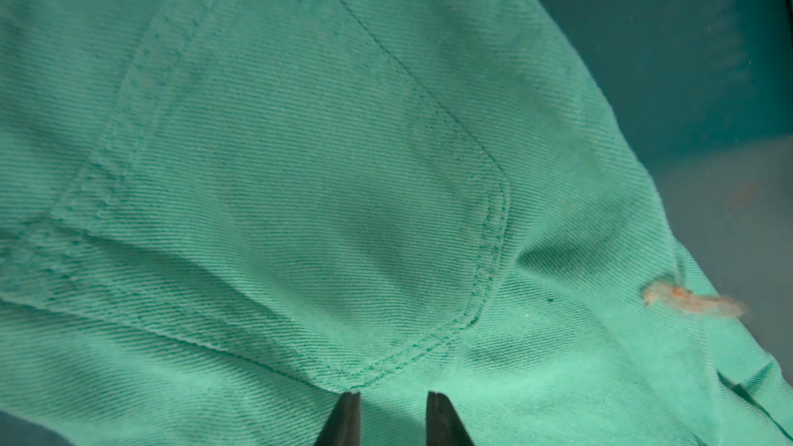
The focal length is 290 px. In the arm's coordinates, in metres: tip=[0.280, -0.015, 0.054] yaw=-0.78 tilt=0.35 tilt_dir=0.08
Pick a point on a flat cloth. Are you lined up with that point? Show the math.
Flat cloth: pixel (297, 219)
Spot straight below the gripper: (381, 360)
Offset right in the image: about -0.029 m
Offset up in the image: about 0.057 m
Image right, in the arm's axes = (cos(yaw), sin(yaw)) = (cos(-0.78), sin(-0.78)) = (0.711, -0.703)
Image up, in the arm's axes = (-sin(yaw), cos(yaw)) = (0.703, 0.711)
Move = offset right * image right + offset up * image up = -0.029 * (0.711, -0.703) + 0.057 * (0.703, 0.711) = (0.019, 0.061) m
Goal = tip + move = (0.280, -0.015) + (0.019, 0.061) = (0.299, 0.046) m
Length of the move = sqrt(0.019^2 + 0.061^2) = 0.064 m
Lined up (within 0.02 m)? 0.064 >= 0.02, so no
